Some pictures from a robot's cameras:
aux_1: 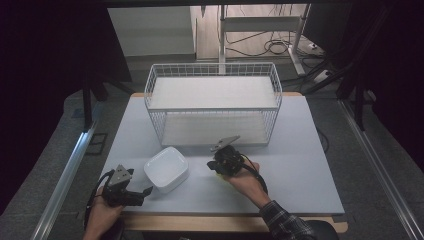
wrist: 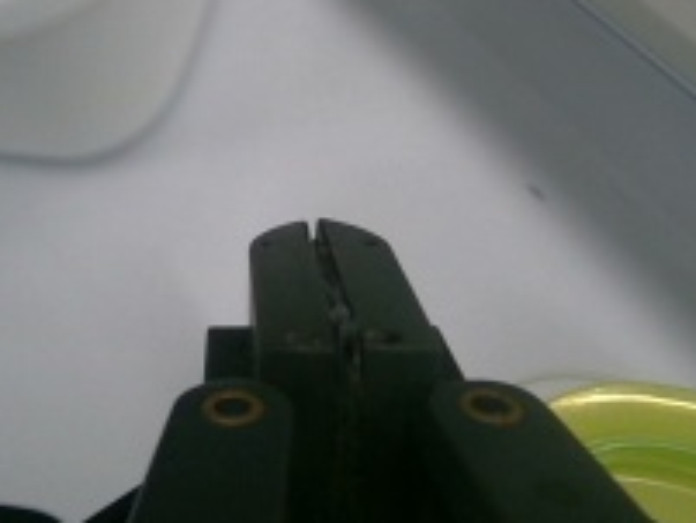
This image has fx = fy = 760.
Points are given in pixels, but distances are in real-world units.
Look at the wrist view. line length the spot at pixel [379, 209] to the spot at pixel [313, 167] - 0.7 in
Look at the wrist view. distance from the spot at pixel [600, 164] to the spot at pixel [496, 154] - 0.9 in
